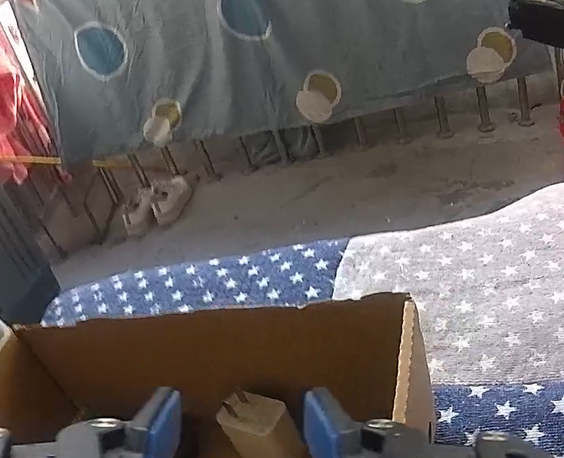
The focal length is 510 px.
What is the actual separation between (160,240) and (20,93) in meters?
0.969

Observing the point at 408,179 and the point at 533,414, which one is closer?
the point at 533,414

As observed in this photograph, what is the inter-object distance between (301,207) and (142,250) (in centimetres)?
59.3

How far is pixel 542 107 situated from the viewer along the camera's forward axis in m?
1.713

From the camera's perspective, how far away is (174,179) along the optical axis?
206.7cm

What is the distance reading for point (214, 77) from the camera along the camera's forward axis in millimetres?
1830

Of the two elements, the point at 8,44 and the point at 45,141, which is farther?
the point at 45,141

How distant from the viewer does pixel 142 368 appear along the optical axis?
1.259 feet

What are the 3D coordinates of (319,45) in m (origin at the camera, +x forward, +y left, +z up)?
(1.697, -0.133, 0.623)

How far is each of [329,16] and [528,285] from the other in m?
1.417

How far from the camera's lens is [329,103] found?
1.812m

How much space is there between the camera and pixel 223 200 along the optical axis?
1.950m

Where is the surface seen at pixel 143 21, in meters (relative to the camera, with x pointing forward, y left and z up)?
(1.752, 0.485, 0.763)

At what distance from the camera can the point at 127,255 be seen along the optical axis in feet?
6.033

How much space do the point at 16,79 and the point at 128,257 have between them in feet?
3.165

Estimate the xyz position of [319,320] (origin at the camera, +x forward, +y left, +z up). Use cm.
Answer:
(31.4, -2.3, -5.5)

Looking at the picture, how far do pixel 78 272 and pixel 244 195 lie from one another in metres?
0.690

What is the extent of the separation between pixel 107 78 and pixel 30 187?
25.37 inches

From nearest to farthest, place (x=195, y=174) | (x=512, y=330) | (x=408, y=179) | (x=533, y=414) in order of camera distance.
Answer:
(x=533, y=414), (x=512, y=330), (x=408, y=179), (x=195, y=174)

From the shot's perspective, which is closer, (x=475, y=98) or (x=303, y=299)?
(x=303, y=299)

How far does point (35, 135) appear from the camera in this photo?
2.160m

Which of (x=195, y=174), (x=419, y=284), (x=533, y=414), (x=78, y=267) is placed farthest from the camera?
(x=195, y=174)

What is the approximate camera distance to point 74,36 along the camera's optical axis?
71.62 inches
